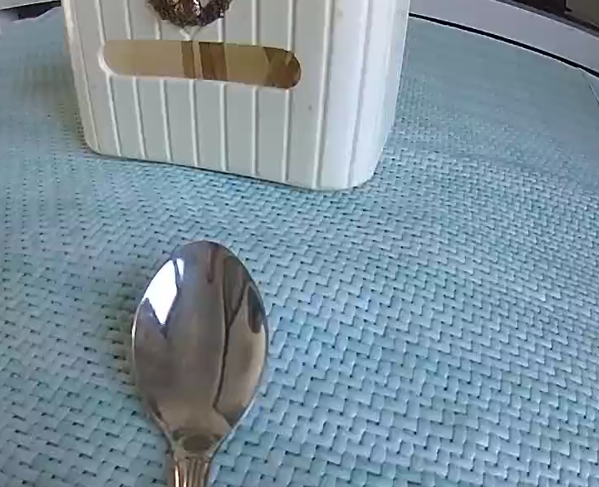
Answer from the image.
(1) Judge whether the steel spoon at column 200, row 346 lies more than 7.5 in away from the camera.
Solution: no
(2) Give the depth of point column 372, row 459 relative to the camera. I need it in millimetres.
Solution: Roughly 133 mm.
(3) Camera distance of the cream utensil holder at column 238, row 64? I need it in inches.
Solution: Maybe 8.3 in.
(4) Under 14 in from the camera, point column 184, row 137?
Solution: yes
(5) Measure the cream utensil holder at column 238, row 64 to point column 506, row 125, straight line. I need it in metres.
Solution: It's about 0.225 m.
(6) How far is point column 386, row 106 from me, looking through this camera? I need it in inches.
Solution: I'd estimate 9.7 in.
